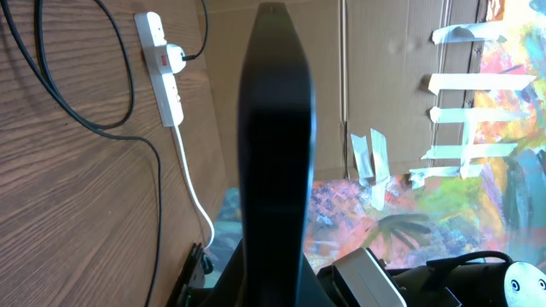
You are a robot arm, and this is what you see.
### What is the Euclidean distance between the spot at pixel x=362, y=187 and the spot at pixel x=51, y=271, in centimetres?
They're about 95.1 cm apart.

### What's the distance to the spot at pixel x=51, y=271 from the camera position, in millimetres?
Around 273 mm.

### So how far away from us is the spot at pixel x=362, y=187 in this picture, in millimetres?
1046 mm.

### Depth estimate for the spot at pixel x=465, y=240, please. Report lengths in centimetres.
Depth: 112.1 cm.

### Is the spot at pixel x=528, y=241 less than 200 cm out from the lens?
yes

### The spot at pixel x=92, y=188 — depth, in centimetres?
34.0 cm.

